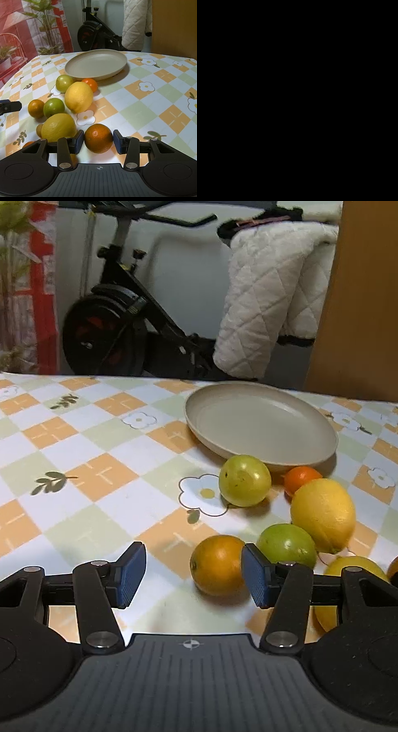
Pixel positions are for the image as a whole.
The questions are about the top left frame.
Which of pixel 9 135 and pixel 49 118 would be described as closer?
pixel 49 118

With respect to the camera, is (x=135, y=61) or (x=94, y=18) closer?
(x=135, y=61)

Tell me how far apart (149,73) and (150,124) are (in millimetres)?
172

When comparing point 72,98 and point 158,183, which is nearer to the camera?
point 158,183

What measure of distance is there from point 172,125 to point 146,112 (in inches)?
2.36

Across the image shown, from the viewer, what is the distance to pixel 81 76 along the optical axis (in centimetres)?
32.6

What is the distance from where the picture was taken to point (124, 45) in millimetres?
753

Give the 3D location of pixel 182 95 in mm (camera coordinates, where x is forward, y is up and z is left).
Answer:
(223, 11, -205)

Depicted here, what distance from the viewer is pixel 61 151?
7.1 centimetres

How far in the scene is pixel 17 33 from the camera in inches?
25.69

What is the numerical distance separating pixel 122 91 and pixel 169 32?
1.481ft

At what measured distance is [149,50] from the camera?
43.45 inches

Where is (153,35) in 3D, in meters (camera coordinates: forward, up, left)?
(0.481, 0.341, -0.291)

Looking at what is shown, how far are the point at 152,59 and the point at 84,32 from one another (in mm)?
1116

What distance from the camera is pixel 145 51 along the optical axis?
112.9 centimetres

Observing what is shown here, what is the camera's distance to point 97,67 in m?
0.348

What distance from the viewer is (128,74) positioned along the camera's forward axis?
0.307m
